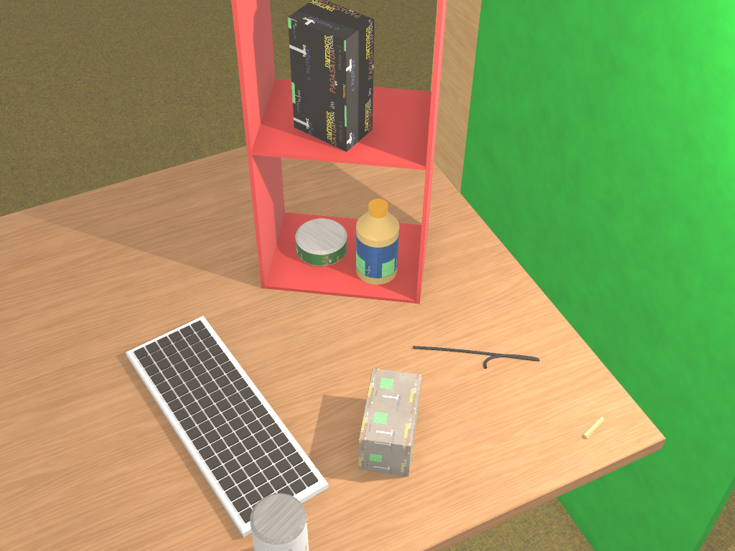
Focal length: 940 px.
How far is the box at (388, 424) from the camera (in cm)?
127.2
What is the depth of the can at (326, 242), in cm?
153.0
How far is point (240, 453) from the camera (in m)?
1.276
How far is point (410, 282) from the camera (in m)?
1.513
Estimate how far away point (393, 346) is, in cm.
142.9
